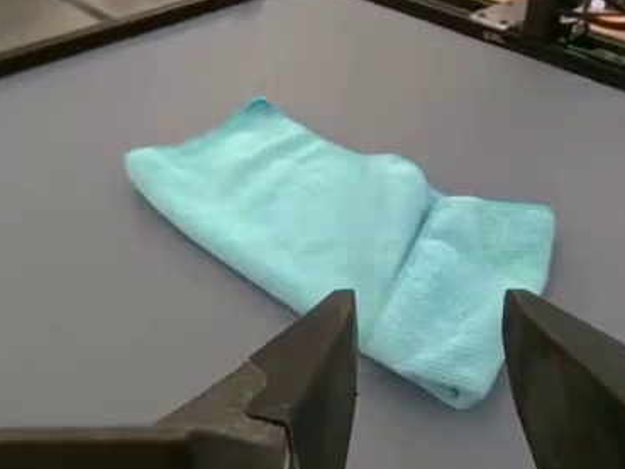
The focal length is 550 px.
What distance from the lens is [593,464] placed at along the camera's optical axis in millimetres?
67

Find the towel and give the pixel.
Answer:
(324,217)

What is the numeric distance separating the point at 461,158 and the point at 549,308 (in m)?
0.38

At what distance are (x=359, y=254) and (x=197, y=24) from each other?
485 mm

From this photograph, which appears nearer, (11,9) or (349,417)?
(349,417)

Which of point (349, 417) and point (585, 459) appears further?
point (349, 417)

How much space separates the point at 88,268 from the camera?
0.39 metres

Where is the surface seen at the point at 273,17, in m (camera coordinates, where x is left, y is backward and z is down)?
(0.049, -0.722, -0.284)

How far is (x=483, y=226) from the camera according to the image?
1.156 ft

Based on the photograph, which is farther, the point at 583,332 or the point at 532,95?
the point at 532,95

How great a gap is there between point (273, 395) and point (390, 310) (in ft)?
0.79

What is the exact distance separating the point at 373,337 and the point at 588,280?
0.535 feet

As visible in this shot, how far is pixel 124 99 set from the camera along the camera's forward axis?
56.5cm

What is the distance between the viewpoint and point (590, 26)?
54.9 cm

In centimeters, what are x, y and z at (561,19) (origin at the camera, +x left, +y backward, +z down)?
(-26.1, -54.3, -22.7)

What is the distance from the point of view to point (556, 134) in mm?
480

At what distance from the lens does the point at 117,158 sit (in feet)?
1.59

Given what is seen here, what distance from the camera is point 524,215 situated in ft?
1.16
